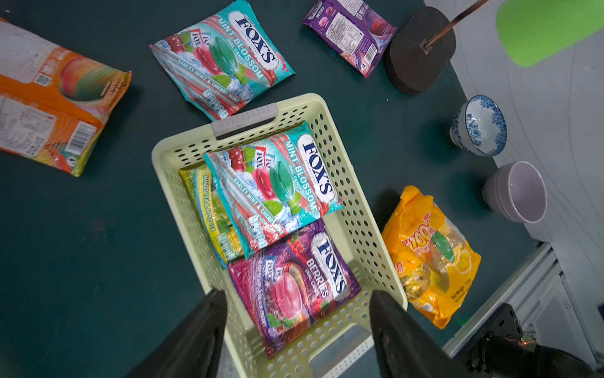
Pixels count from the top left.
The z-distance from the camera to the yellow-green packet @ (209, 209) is 26.7 cm.
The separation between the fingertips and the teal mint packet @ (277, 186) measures 18.8 cm.
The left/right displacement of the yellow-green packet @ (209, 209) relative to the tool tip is 11.2 cm left.
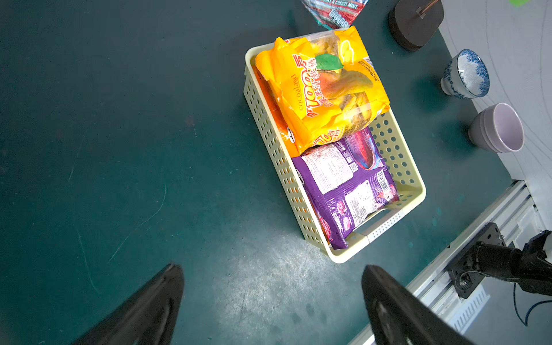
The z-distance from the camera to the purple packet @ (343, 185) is 27.5 cm.
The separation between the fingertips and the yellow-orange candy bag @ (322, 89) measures 21.4 cm.
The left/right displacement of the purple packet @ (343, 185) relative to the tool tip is 10.0 cm right.
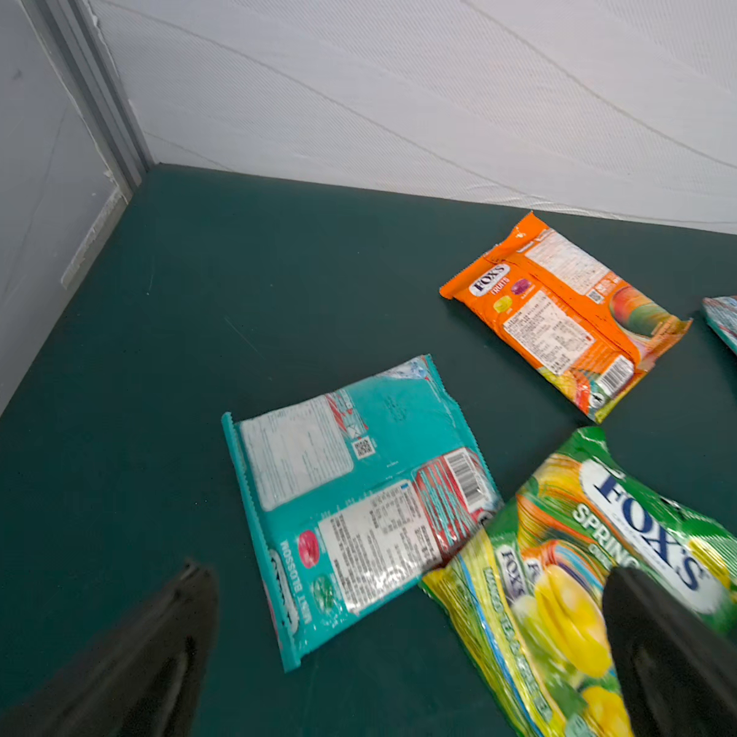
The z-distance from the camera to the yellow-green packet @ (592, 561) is 23.9 cm.
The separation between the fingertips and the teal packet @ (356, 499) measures 15.6 cm.
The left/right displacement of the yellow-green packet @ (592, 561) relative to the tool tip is 10.5 cm right.
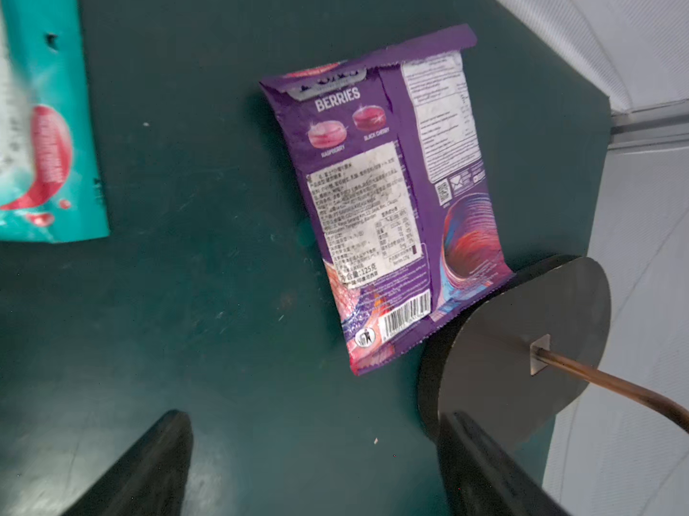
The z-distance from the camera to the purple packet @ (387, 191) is 17.5 cm.
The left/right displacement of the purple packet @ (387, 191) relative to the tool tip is 4.1 cm right.
